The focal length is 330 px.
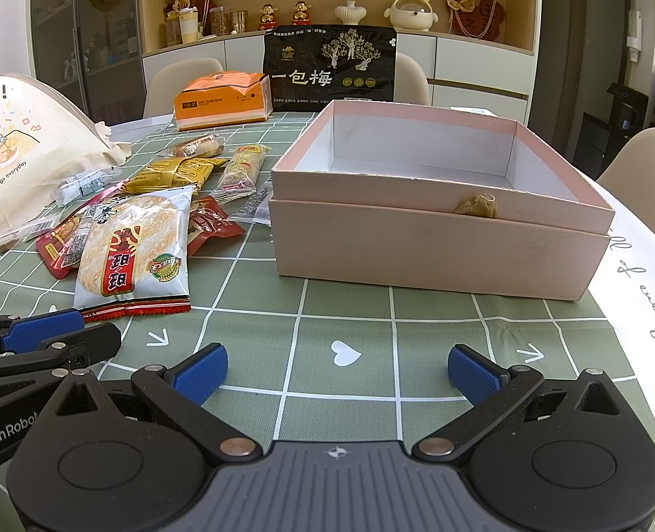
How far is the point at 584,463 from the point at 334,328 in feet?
0.46

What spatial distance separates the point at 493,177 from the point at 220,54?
1.29 m

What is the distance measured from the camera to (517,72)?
1.05 meters

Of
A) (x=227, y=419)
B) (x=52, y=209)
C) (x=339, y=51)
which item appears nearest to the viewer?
(x=227, y=419)

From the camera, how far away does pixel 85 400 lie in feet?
0.22

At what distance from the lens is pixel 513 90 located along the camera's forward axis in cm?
109.9

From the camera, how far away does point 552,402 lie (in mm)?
71

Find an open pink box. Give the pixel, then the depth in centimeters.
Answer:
(428, 244), 17.6 centimeters

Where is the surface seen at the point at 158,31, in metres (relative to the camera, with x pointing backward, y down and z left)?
(-1.164, -1.112, 0.810)

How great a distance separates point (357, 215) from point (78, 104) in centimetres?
192.1

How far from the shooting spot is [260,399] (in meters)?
0.14

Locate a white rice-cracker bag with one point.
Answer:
(138, 253)

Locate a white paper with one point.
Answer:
(649, 307)

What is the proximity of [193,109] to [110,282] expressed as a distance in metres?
0.42

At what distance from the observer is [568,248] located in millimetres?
159

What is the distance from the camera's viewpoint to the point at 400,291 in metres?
0.20

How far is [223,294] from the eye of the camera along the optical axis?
7.65 inches

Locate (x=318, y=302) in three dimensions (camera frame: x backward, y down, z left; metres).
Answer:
(-0.189, 0.020, 0.005)

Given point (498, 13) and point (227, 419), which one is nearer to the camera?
point (227, 419)

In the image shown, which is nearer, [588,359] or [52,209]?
[588,359]
